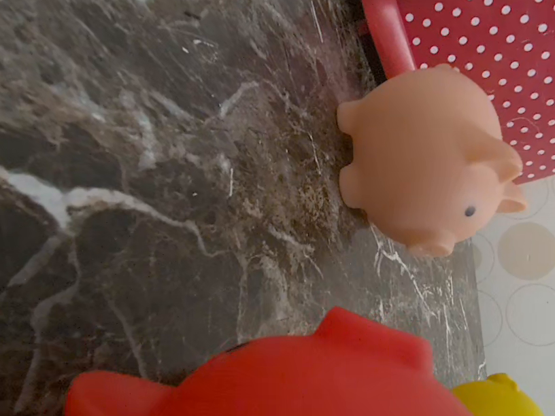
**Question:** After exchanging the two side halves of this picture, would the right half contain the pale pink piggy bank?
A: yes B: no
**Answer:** B

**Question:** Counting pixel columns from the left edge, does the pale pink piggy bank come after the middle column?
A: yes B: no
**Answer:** A

